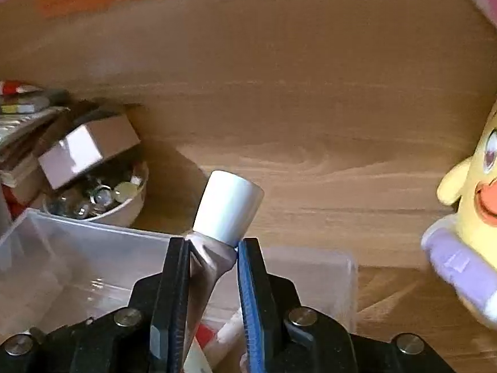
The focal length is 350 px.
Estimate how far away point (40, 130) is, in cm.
31.0
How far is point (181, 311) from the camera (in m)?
0.086
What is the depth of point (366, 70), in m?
0.254
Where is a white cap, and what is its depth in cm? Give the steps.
Position in the image: (229, 202)
Opposite edges: (215, 239), (240, 176)
Apparent span = √((240 − 215)² + (239 − 176)²) = 68 px
Actual span ≈ 2.5 cm
Depth = focal length × actual span / apparent span = 350 × 2.5 / 68 = 12.9 cm
